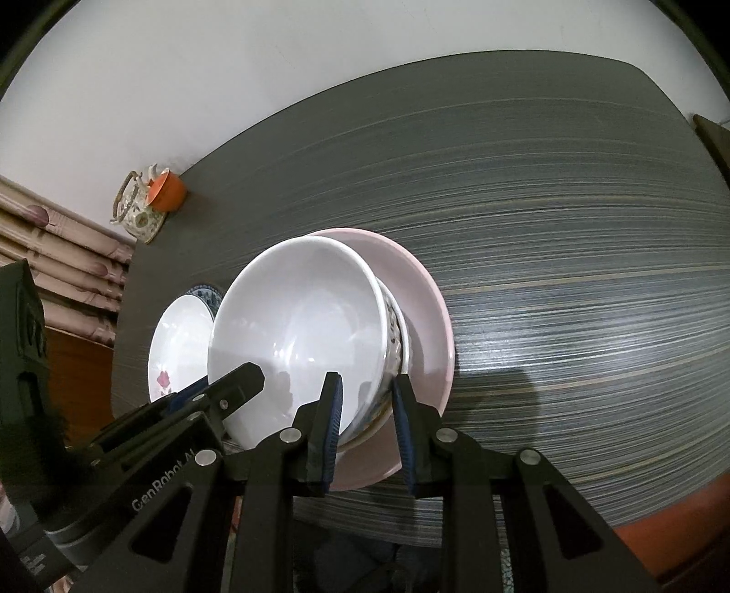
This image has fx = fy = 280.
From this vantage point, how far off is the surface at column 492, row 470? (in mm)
roughly 66 millimeters
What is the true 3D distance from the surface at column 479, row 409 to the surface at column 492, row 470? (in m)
roughly 0.123 meters
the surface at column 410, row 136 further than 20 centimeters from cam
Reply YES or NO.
YES
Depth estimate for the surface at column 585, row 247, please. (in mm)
roughly 171 millimeters
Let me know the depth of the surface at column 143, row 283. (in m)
roughly 0.451 meters
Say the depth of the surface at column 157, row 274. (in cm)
roughly 42.3 centimeters
